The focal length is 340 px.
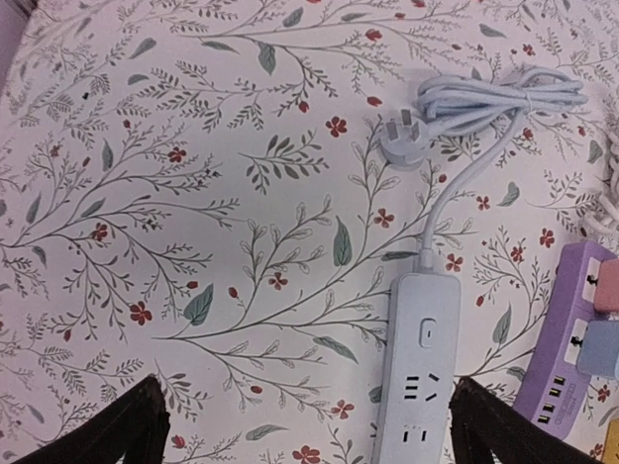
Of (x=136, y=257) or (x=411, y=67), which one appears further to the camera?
(x=411, y=67)

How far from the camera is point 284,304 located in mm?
230

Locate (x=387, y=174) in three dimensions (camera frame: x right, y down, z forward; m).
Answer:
(0.058, -0.043, 0.245)

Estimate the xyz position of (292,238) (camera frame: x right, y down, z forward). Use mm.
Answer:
(-12, 5, 237)

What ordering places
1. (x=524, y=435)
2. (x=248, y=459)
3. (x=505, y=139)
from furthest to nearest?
1. (x=505, y=139)
2. (x=248, y=459)
3. (x=524, y=435)

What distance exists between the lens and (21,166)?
25.3 centimetres

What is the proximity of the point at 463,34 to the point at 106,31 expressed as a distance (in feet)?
1.225

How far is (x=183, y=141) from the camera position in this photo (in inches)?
9.90

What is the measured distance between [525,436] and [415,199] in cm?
19.9

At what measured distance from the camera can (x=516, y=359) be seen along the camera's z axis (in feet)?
0.718

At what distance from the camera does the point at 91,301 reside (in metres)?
0.231

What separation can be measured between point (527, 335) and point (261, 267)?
21.4 cm

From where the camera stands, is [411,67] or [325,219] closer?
[325,219]

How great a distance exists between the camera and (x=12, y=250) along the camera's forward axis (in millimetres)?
238

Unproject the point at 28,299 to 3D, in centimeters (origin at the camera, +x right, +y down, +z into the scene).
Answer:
(-25.7, 6.2, 23.1)

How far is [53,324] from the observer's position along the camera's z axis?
8.95 inches

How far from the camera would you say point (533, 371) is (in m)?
0.208

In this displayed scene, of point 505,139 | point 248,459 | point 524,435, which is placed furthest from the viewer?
point 505,139

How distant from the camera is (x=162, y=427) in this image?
0.090 meters

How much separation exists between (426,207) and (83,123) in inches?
12.24

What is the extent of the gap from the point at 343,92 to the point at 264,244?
0.448 feet

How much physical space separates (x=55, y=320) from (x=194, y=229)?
15.5cm

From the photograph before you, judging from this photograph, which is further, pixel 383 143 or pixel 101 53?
pixel 101 53
